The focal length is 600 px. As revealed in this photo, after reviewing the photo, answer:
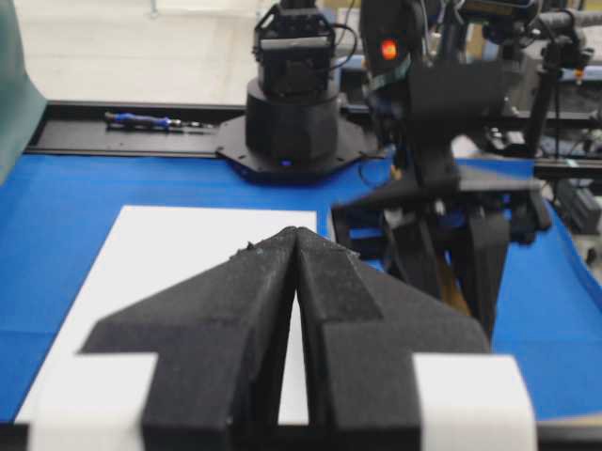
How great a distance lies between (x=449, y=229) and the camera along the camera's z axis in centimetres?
37.1

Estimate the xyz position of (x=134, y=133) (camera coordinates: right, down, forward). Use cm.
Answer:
(-22.3, -12.6, 85.3)

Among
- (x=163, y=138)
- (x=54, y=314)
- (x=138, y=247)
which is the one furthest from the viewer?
(x=163, y=138)

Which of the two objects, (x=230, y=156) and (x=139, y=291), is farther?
(x=230, y=156)

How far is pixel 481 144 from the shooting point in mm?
860

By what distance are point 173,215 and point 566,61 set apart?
1.788 ft

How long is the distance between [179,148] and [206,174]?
8.6 centimetres

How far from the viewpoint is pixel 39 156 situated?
779mm

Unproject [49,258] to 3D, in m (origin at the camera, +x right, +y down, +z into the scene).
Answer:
(-0.240, 0.036, 0.596)

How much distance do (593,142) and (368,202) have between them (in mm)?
641

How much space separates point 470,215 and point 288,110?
1.341 ft

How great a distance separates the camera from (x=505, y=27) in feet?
1.839

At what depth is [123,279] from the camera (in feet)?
0.414

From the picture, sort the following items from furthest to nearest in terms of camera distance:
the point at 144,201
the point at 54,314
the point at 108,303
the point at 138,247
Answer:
the point at 144,201 > the point at 138,247 > the point at 108,303 > the point at 54,314

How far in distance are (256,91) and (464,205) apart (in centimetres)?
44.2

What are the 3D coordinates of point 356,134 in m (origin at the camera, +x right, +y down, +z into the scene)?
(0.092, -0.123, 0.841)

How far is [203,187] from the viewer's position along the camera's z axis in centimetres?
72.4

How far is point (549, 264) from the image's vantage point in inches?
24.05

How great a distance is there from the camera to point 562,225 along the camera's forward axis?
0.661 m

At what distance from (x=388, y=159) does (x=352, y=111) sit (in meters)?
0.139

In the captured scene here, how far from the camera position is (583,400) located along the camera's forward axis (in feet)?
0.289
